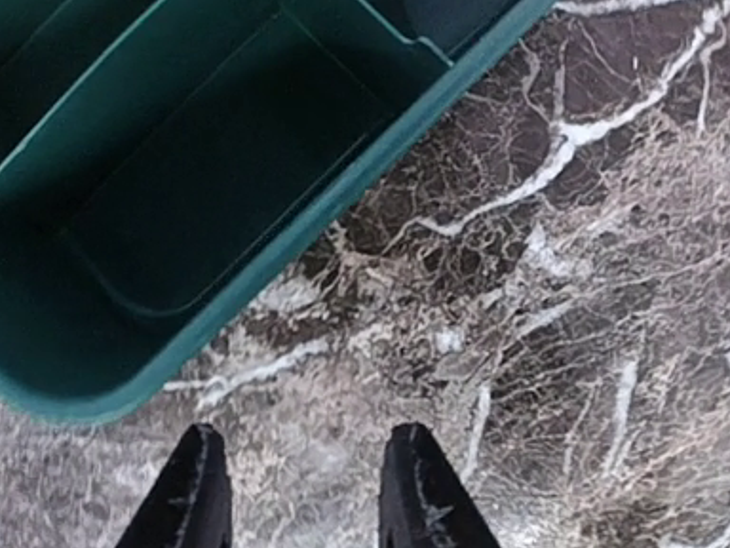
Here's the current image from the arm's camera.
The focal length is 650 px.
The green divided tray @ column 215, row 50 sits on which side of the fingers, left or right?

Left.

How far is the green divided tray @ column 215, row 50 beyond where the jaws currently end, along the gripper axis? [m]

0.141m.

